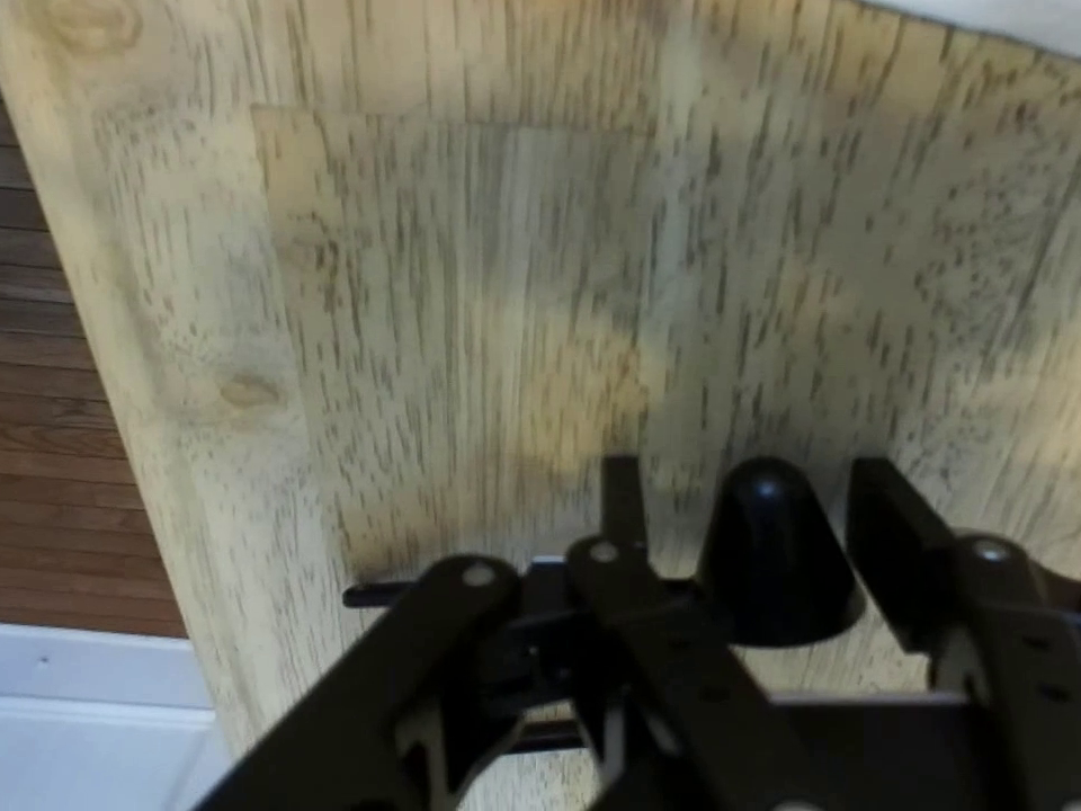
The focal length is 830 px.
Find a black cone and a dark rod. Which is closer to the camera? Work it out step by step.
Black cone: pixel (786, 573), depth ≈ 15.5 cm
Dark rod: pixel (547, 738), depth ≈ 22.3 cm
Compare the depths: 15.5 < 22.3
Closer to the camera: black cone
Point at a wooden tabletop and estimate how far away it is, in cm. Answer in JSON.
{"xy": [481, 293], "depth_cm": 14.6}
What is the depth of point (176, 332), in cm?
15.3
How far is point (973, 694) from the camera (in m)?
0.099
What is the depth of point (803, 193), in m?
0.134
